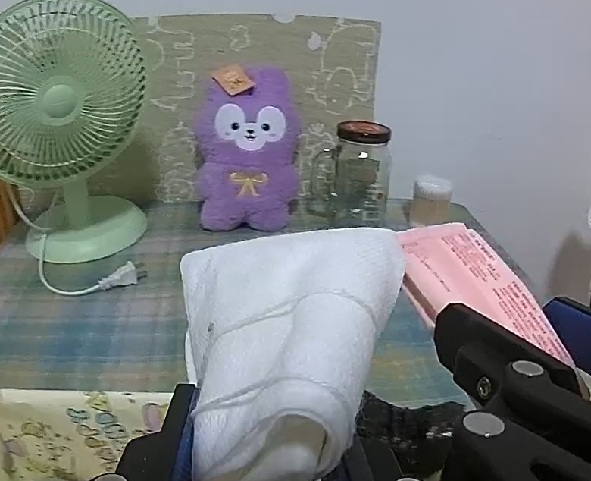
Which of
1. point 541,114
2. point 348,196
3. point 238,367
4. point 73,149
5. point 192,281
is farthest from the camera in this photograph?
point 541,114

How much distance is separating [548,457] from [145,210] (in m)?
0.67

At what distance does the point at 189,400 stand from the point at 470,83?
0.71m

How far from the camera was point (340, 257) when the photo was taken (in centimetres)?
11.7

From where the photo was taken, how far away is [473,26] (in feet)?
2.07

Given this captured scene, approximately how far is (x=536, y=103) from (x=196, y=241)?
0.60 meters

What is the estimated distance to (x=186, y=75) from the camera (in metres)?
0.62

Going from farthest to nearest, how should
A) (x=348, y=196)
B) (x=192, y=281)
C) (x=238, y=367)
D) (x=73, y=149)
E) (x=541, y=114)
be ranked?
1. (x=541, y=114)
2. (x=348, y=196)
3. (x=73, y=149)
4. (x=192, y=281)
5. (x=238, y=367)

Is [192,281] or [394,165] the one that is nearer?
[192,281]

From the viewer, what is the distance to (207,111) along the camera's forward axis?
0.59 m

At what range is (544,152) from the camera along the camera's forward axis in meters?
0.74

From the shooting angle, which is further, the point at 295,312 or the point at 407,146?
the point at 407,146

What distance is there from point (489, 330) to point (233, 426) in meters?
0.07

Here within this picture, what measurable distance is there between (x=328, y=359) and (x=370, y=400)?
0.26 meters

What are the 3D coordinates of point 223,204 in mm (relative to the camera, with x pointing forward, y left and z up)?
(598, 93, 47)

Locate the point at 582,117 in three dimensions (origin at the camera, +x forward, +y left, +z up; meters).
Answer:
(0.719, -0.528, 0.232)

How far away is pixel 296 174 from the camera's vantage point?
62.7 cm

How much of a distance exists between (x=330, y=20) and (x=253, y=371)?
0.62 m

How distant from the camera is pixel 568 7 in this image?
2.046 feet

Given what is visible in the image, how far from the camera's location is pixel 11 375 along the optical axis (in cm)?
35.3

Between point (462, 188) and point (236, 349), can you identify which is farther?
point (462, 188)

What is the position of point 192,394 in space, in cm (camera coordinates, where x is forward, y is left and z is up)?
(10.2, 2.4, -3.6)

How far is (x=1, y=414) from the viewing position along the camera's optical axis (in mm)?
218
